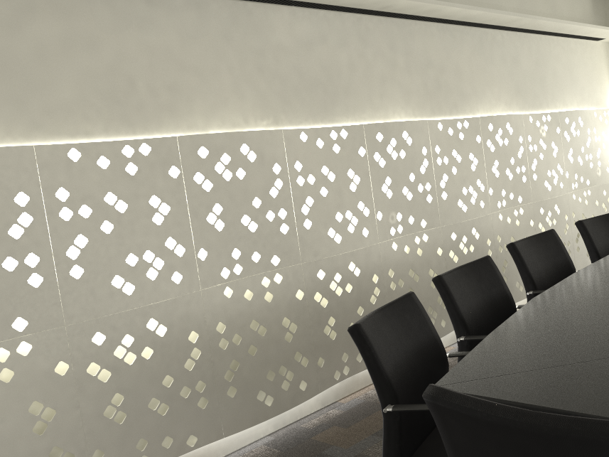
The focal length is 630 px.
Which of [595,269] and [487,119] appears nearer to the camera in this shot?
[595,269]

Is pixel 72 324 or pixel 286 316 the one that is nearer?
pixel 72 324

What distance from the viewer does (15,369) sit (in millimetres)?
2128

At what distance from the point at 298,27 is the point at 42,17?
1.32 metres

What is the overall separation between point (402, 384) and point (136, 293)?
3.84 feet

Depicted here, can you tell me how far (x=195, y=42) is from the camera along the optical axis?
9.06 feet

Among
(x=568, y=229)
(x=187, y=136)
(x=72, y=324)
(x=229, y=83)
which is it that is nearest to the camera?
(x=72, y=324)

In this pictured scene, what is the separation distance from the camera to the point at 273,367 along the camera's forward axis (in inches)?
114

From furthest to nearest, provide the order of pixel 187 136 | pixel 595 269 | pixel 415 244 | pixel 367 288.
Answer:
pixel 415 244 → pixel 367 288 → pixel 187 136 → pixel 595 269

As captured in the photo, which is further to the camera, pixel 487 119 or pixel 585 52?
pixel 585 52

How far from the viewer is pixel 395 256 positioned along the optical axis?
3579 mm

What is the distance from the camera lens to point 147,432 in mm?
2459

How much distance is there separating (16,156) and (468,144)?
9.48ft

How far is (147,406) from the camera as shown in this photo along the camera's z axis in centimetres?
246

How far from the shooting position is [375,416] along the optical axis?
300 centimetres

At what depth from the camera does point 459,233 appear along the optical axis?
3.99 meters

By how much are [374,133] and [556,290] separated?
1559 mm

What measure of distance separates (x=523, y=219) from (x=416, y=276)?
1.28 m

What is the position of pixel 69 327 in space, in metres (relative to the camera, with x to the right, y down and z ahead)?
(-0.85, 0.36, 2.25)

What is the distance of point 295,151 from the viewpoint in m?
3.08

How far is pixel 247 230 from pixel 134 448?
1031mm

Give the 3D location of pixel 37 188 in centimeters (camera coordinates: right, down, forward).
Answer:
(-94, -14, 219)

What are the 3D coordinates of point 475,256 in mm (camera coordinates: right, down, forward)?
(1105, 185, 4120)
